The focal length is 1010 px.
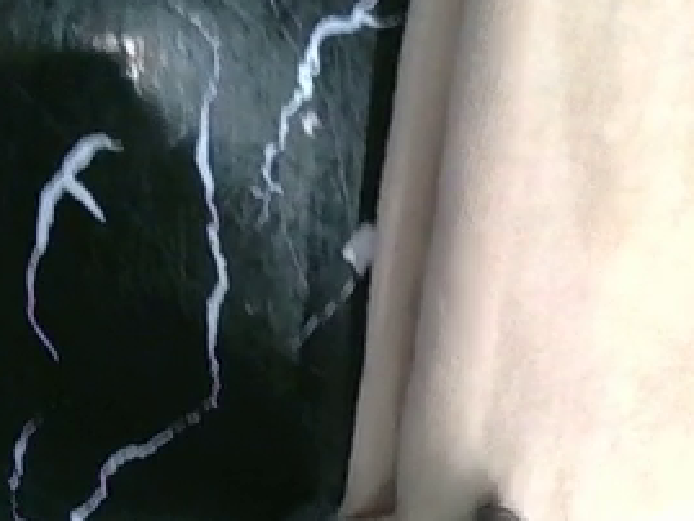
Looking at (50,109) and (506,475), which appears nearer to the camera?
(50,109)

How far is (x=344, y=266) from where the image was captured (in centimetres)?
14.0

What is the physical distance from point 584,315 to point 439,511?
3.5 cm

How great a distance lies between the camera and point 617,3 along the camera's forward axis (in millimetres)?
131

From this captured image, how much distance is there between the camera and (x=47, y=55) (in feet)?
0.388

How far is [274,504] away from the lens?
5.72 inches

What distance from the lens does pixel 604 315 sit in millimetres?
145

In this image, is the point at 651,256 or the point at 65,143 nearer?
the point at 65,143

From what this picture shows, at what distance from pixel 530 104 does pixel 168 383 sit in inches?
2.32

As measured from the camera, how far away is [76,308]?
12.7cm

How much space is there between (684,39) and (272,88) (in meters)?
0.056

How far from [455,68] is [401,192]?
1.7cm

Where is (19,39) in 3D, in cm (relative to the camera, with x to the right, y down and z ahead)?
(-3.6, -2.4, 11.7)

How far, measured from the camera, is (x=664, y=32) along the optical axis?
136 millimetres

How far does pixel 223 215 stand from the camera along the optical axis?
131mm

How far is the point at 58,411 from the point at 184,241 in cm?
2.7

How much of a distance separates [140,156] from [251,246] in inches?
0.72

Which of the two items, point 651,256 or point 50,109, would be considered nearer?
point 50,109

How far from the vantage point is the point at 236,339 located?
13.6 cm

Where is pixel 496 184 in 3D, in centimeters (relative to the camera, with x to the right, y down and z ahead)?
(1.9, -0.9, 12.9)

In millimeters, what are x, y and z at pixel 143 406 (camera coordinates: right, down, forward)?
(-27, 19, 133)
